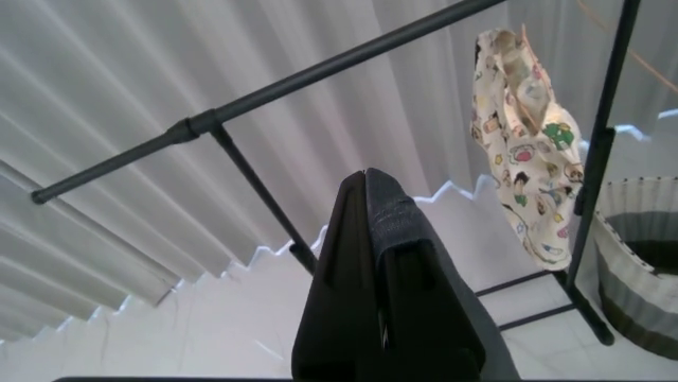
depth of the point at 17,77 ... 1.02 metres.
depth of the point at 429,208 ... 1.63 metres.
depth of the point at 434,172 ... 1.59 metres.
depth of the point at 416,71 ... 1.23 metres.
depth of the point at 61,284 ... 1.73 metres.
